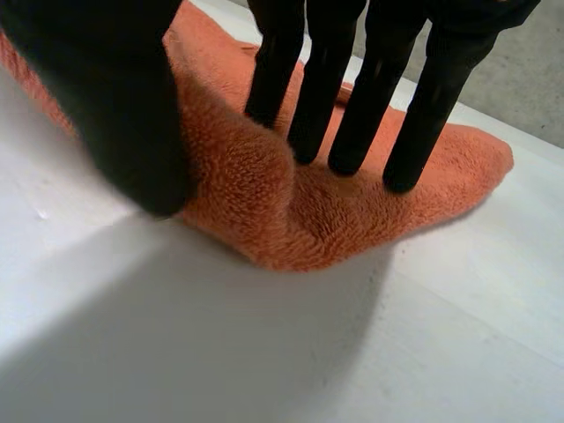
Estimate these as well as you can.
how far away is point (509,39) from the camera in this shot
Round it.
approx. 20 inches
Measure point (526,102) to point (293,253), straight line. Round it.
approx. 23 inches
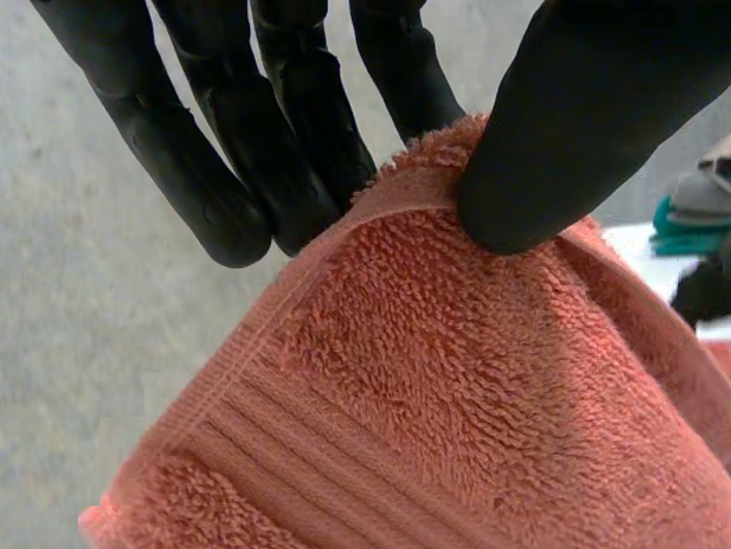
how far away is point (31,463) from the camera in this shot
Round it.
approx. 24 inches
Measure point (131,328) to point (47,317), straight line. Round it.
approx. 4 inches
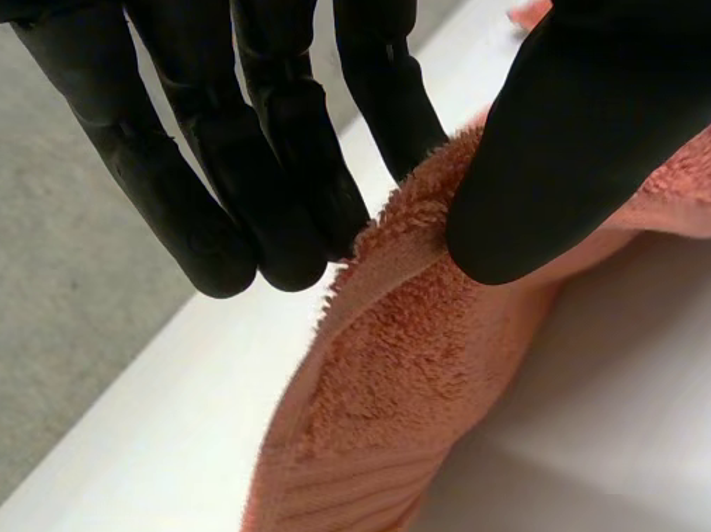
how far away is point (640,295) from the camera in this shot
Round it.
approx. 9 inches
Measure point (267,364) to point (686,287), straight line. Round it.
approx. 11 inches
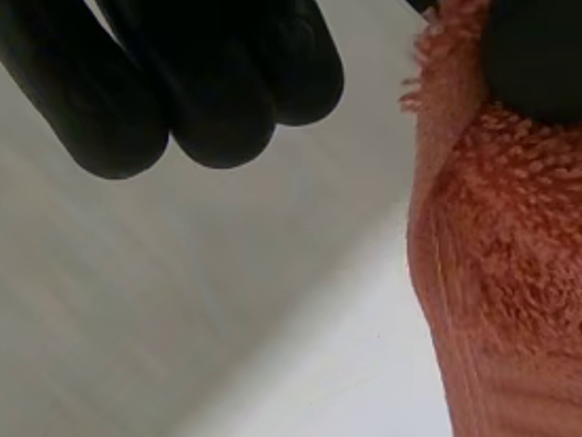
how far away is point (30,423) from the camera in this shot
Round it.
approx. 21 inches
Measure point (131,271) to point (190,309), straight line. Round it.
approx. 2 inches
